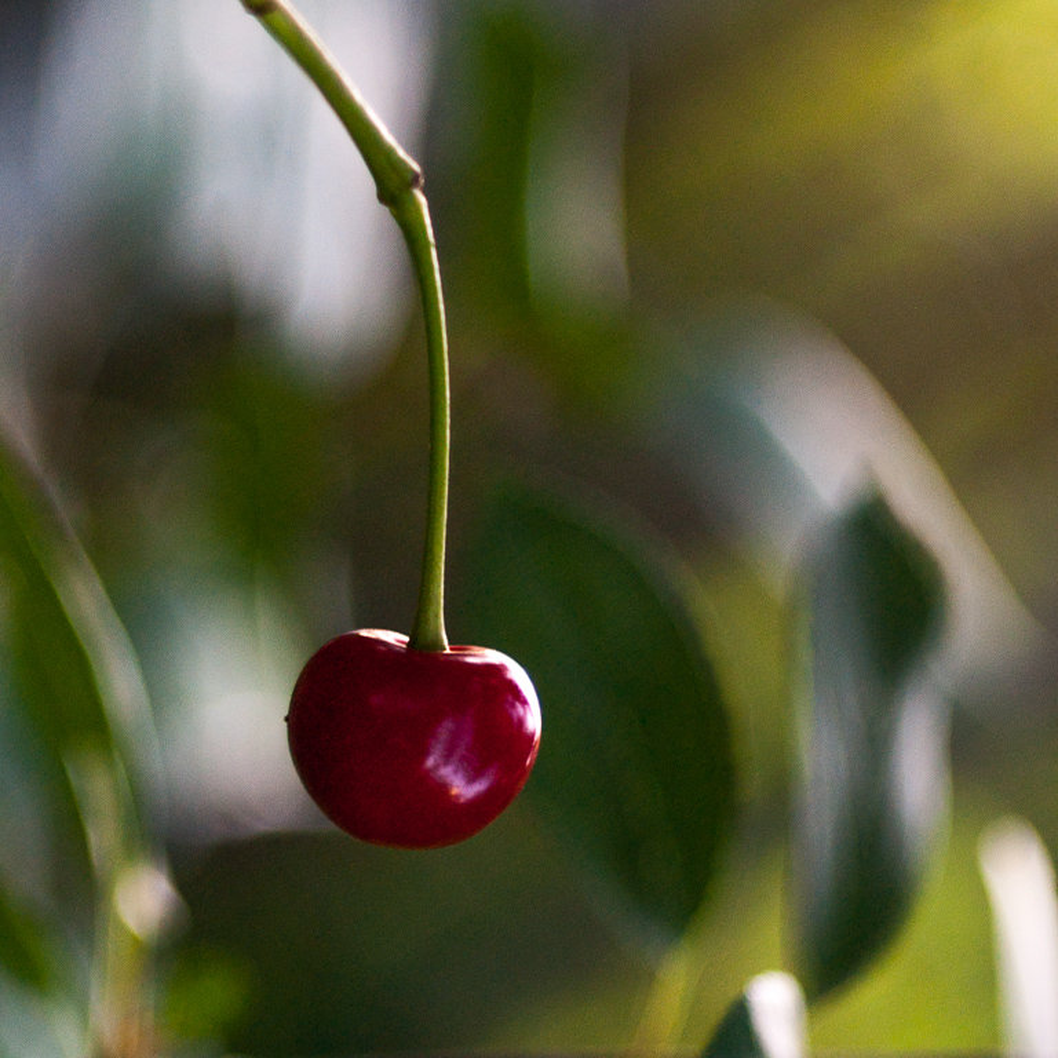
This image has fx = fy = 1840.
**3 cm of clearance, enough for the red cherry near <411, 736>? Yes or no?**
Yes

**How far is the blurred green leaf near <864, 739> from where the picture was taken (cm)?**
19.2 cm

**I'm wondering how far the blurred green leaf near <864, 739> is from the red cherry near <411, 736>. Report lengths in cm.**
7.1 cm

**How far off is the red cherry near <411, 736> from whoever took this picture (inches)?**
5.3 in

